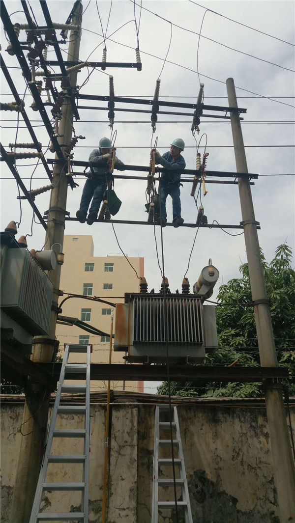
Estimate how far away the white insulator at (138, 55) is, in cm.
740.6
